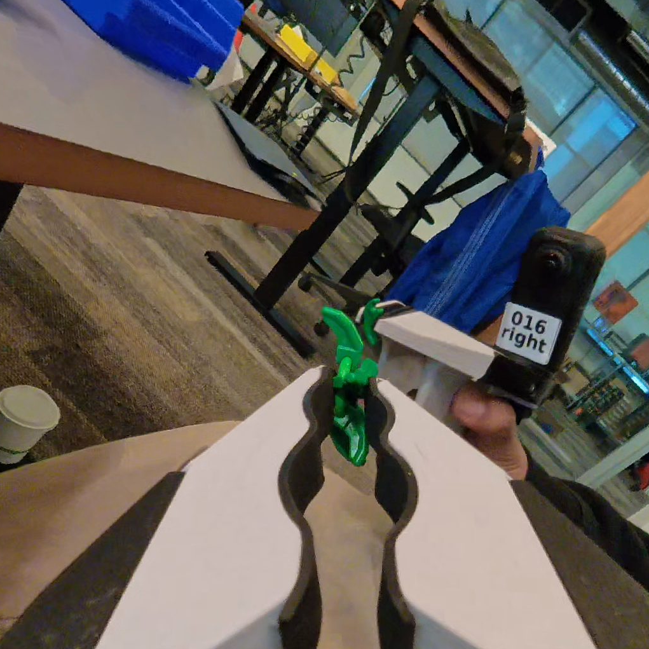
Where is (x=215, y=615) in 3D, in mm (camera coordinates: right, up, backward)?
(-15, -40, -64)

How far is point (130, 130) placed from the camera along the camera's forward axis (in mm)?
422

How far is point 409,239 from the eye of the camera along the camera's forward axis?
228.3cm

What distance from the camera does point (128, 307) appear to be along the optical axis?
1.51m

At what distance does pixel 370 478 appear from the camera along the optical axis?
1613 millimetres

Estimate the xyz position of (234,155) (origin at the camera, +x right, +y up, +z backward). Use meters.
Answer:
(-0.091, 0.165, -0.596)

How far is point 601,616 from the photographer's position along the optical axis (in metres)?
0.06

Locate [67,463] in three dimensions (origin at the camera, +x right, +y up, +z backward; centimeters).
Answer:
(-15.7, -9.0, -31.6)

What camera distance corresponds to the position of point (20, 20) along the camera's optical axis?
43.3cm

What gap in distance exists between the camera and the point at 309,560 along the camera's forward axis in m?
0.07

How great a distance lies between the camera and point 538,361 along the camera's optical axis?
1.055 ft

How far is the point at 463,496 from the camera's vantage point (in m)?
0.08
